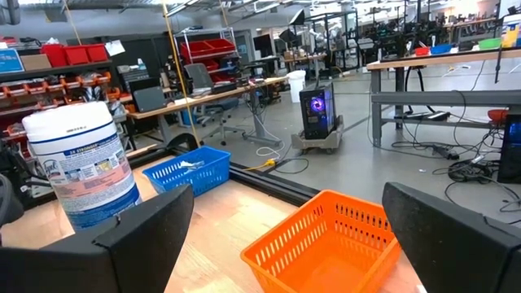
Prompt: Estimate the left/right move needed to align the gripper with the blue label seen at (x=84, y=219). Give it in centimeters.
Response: left: 23.1

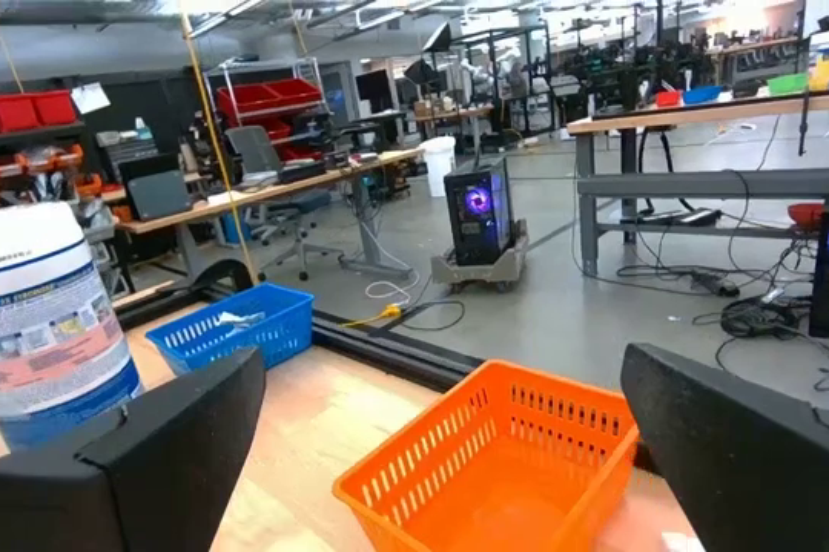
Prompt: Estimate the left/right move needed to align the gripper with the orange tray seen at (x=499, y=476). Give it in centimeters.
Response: right: 5.6

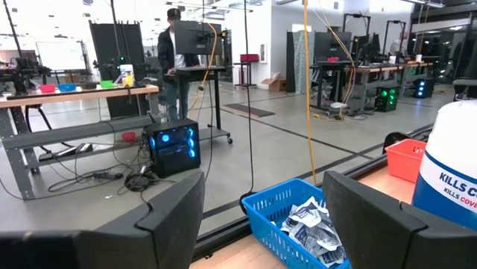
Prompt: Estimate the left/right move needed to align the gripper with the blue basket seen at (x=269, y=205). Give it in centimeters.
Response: right: 3.1

